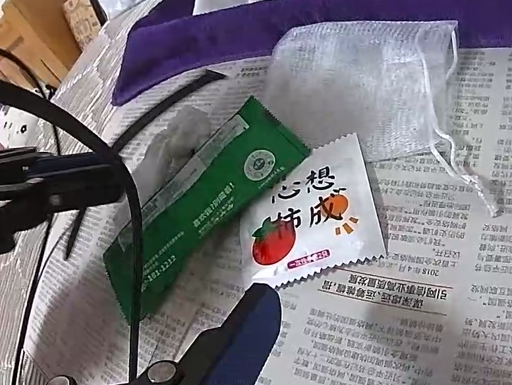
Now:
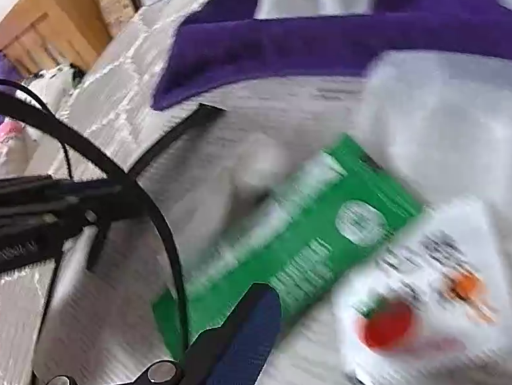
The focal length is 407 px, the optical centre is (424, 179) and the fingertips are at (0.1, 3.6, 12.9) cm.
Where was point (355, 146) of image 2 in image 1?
[260, 106]
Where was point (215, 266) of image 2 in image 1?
[152, 216]
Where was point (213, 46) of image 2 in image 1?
[157, 44]
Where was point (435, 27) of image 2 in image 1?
[328, 0]
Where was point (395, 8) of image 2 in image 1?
out of view
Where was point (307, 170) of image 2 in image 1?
[223, 130]
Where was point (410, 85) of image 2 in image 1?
[307, 52]
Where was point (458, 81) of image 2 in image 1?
[345, 44]
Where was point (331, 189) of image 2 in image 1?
[239, 142]
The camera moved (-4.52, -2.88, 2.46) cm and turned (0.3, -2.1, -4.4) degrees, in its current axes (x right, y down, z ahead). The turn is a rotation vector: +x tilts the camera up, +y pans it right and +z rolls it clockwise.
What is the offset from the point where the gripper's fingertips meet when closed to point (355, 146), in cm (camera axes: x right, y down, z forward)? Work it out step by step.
In image 1: (260, 106)
Lens distortion: too large to triangulate
Estimated depth ≈ 17.8 cm
Right of the camera = (x - centre x) * depth / focal length = (355 - 424) * 17.8 / 407 = -3.0 cm
Down from the camera = (y - centre y) * depth / focal length = (146 - 179) * 17.8 / 407 = -1.4 cm
Offset = (right, down, depth) - fingertips = (-3.0, -1.4, 17.8) - (0.1, 3.6, 12.9) = (-3.1, -5.0, 4.9) cm
Between the fingers? no
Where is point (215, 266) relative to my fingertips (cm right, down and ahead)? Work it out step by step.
In image 1: (152, 216)
Lens distortion: too large to triangulate
Estimated depth ≈ 15.9 cm
Right of the camera ≈ -9.2 cm
Down from the camera ≈ 3.8 cm
Offset = (right, down, depth) - fingertips = (-9.2, 3.8, 15.9) - (0.1, 3.6, 12.9) = (-9.3, 0.2, 3.0) cm
Between the fingers? no
